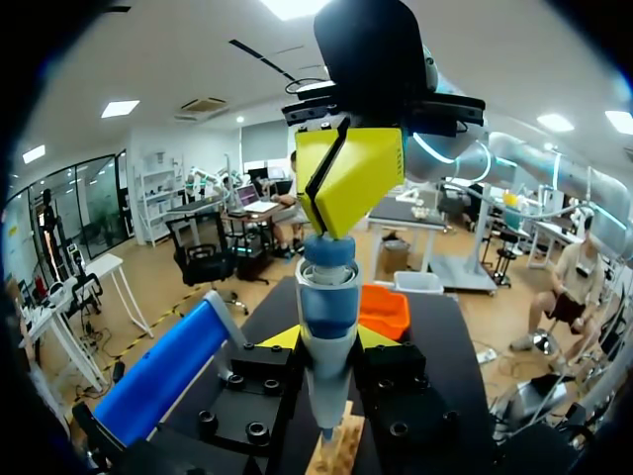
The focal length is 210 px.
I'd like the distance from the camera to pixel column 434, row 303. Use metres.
Approx. 0.66 meters
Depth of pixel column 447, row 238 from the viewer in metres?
Approx. 3.45 meters
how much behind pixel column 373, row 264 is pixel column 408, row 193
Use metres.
Approx. 0.36 meters
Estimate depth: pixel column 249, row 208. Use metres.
Approx. 2.09 meters
